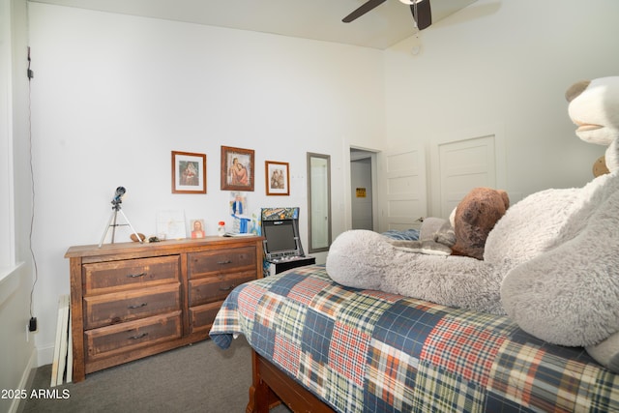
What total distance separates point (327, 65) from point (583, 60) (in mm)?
2699

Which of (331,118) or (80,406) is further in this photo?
(331,118)

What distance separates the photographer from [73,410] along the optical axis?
1590 millimetres

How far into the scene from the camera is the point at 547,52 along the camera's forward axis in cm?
303

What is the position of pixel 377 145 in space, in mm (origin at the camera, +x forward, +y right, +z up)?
(4438, 1052, 940)

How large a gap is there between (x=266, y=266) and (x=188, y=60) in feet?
7.17

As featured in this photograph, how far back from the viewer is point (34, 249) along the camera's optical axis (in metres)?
2.13

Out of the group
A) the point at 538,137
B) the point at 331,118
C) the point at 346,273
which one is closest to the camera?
the point at 346,273

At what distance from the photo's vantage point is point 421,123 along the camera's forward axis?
4129 millimetres

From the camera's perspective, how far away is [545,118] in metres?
3.05

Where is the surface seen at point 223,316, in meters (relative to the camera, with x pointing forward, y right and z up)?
(1.39, -0.41, -0.53)

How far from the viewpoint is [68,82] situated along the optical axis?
2281 millimetres

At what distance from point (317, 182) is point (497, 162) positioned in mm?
2156

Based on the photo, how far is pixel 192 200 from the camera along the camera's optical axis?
2.80 metres

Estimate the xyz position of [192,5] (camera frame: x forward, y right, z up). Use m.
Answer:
(2.63, -1.07, 1.84)

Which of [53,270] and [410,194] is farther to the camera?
[410,194]

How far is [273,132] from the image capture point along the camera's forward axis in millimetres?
3365

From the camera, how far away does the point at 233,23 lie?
3045 millimetres

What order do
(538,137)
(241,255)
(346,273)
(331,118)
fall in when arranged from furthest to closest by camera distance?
(331,118) > (538,137) > (241,255) > (346,273)

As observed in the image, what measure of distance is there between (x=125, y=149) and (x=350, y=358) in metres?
2.54

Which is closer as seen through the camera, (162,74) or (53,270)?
(53,270)

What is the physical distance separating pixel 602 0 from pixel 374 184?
3.05 m

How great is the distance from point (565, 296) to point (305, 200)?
3.15 metres
